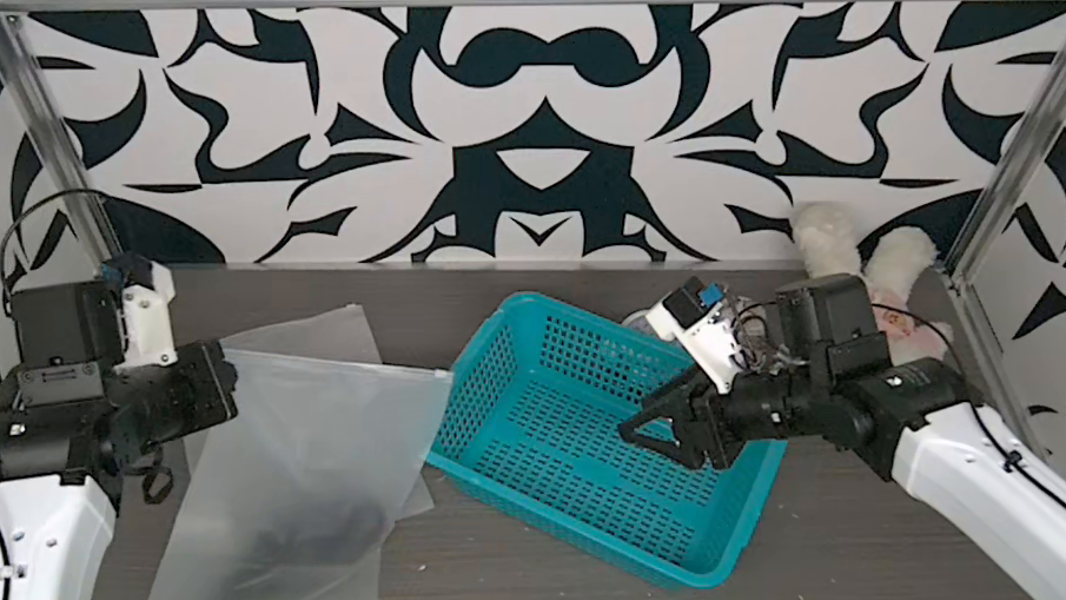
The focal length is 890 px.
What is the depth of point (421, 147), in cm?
111.9
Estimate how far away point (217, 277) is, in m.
1.23
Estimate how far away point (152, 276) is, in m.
0.70
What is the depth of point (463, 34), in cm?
100.6
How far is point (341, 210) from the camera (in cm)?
118.9
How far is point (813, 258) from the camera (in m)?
1.12
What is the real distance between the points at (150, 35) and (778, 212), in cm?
80.5
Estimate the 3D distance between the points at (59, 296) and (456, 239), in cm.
72.1
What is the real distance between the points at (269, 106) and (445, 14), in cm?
24.6
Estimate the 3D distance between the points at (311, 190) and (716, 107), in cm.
52.5
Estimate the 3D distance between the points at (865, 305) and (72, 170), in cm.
93.8
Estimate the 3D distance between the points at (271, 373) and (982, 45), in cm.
86.6
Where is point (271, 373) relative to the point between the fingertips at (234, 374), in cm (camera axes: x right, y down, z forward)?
2.8, -0.1, 1.6
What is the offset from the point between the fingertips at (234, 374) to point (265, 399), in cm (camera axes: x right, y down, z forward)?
1.7, 2.3, 3.8
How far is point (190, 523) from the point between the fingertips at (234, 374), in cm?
14.4
